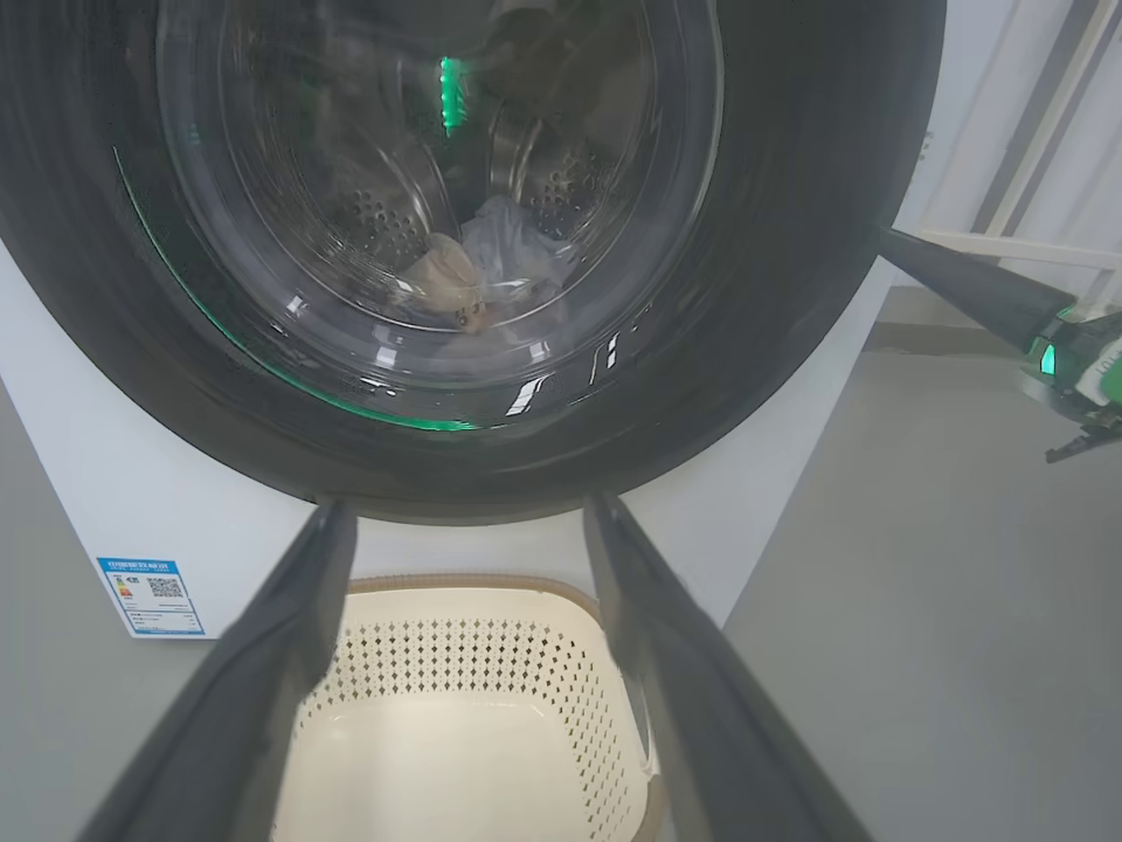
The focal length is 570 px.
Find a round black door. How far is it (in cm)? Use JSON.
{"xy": [768, 294], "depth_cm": 31.1}
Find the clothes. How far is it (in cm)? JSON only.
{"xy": [487, 263], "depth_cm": 40.0}
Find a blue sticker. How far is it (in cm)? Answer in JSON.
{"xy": [149, 595], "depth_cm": 48.2}
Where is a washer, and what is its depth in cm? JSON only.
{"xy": [125, 491], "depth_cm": 41.5}
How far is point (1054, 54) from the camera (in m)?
1.025
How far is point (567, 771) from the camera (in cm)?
45.7
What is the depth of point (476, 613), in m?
0.461
